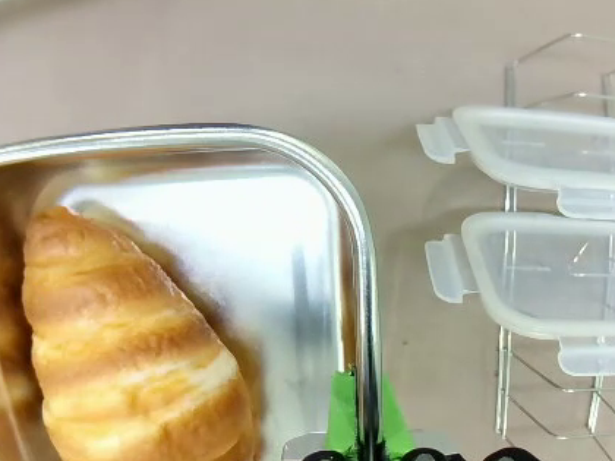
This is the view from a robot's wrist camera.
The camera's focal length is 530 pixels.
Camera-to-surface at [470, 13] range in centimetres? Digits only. 37.7
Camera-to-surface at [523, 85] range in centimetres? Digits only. 37.9
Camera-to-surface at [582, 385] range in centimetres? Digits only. 39.5
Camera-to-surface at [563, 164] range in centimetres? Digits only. 24.6
